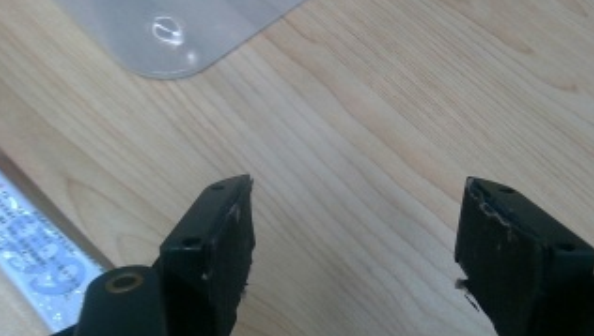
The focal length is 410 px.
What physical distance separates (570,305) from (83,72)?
7.72 inches

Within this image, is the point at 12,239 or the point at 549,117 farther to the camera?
the point at 549,117

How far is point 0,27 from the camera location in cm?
18.9

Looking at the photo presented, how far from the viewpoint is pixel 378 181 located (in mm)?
186

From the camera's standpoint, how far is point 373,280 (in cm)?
16.8

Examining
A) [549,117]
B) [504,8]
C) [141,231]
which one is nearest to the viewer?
[141,231]

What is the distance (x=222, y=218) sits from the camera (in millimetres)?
82

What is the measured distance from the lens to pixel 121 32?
19.6 centimetres

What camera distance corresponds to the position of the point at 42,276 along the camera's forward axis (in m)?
0.14

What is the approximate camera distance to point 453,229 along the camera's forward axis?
183 millimetres

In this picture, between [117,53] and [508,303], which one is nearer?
[508,303]

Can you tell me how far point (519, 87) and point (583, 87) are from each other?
0.04 meters

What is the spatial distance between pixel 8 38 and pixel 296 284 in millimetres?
165

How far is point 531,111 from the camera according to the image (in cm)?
21.6

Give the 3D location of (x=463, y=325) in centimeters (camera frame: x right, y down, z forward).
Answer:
(7.0, 6.7, 16.6)

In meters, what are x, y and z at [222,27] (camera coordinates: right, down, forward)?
(-0.036, -0.069, 0.206)

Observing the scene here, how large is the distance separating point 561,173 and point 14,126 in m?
0.25

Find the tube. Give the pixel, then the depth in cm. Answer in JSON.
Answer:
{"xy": [6, 231], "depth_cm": 14.0}
